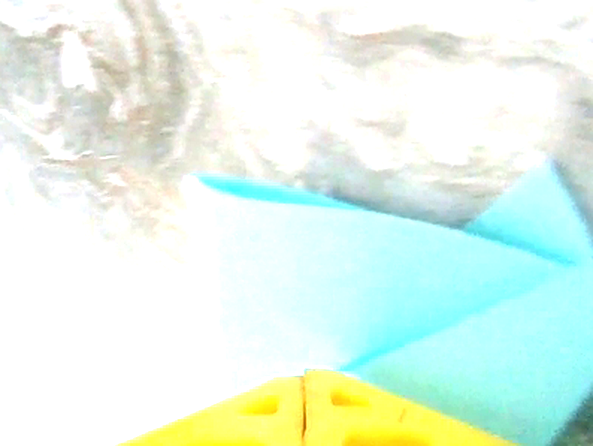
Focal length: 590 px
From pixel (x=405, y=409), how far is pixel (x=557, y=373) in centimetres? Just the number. 2.1
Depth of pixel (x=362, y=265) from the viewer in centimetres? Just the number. 9.8
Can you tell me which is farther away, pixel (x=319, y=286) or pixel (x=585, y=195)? pixel (x=319, y=286)
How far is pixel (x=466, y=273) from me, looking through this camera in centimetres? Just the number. 8.6
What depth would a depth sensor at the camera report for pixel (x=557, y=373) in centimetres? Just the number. 7.9
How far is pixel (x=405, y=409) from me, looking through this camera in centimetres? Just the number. 7.9
